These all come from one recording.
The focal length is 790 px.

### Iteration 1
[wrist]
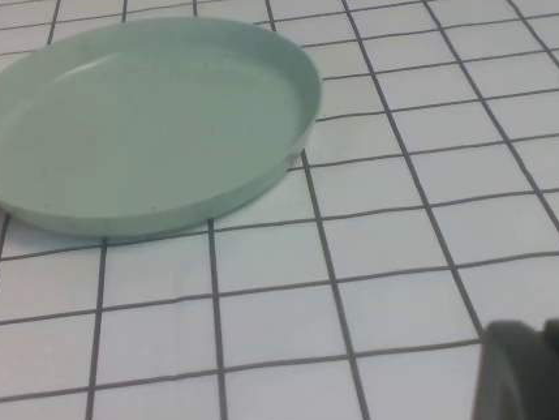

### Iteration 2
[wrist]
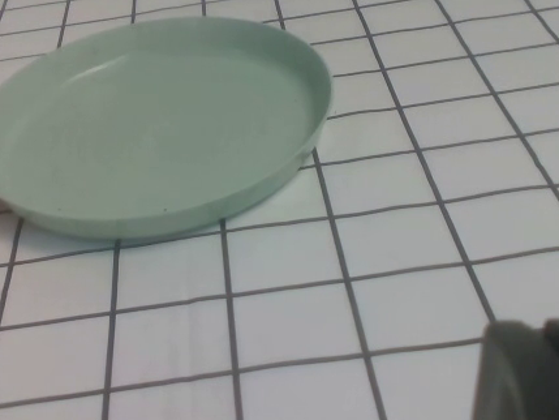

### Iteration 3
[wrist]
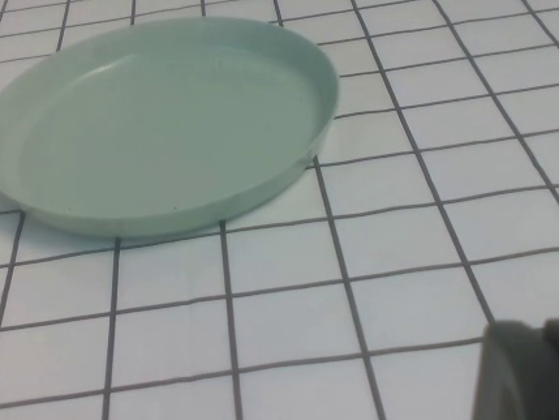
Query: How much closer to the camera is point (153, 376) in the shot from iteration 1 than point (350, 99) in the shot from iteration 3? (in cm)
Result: 13.7 centimeters
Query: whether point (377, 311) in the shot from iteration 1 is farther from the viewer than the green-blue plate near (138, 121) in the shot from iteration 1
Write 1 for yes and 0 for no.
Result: 0
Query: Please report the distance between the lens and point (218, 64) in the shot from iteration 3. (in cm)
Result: 47.3 centimeters
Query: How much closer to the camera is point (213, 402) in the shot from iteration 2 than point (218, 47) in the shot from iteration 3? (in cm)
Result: 18.9 centimeters
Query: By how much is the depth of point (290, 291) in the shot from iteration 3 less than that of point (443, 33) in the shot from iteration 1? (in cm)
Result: 15.2 centimeters
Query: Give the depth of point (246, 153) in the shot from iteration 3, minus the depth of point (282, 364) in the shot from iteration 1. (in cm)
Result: 10.1 centimeters
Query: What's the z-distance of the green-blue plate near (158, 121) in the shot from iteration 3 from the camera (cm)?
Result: 43.4 centimeters
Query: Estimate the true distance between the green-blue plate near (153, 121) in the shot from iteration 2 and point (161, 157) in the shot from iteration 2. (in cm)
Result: 3.4 centimeters
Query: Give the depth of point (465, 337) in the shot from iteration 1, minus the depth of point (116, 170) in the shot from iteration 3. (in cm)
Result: -9.4 centimeters
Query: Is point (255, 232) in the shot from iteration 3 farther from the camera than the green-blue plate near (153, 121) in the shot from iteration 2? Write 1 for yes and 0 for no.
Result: 0
